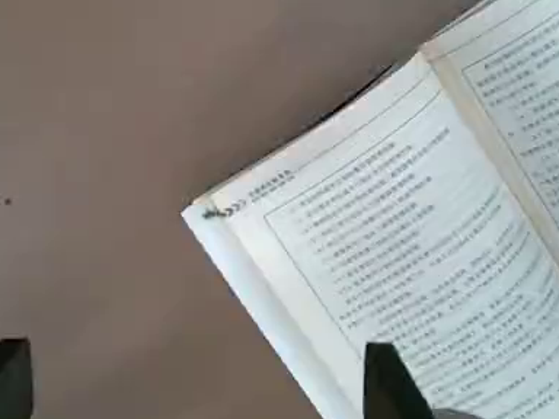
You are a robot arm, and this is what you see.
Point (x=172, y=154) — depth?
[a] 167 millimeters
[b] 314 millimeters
b
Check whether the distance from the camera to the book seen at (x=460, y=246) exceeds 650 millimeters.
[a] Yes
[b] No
b
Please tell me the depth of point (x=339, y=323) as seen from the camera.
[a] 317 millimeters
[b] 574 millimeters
a
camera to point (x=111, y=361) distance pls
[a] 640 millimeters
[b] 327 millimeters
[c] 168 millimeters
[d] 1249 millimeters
b
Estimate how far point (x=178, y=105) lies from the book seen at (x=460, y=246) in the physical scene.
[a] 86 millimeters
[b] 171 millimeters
b
